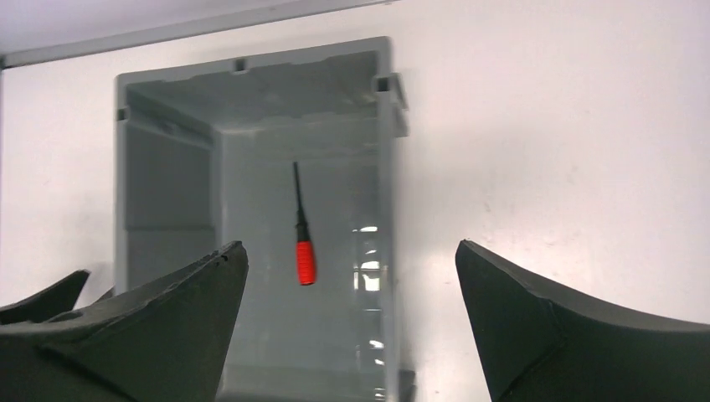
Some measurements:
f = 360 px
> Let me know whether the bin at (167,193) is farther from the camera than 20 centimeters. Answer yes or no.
Yes.
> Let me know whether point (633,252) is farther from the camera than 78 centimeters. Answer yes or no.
No.
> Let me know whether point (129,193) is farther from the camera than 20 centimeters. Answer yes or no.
Yes.
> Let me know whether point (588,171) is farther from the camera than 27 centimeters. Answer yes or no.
Yes.
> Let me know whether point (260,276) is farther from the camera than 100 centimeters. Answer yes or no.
No.
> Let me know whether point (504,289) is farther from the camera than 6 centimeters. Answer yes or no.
Yes.
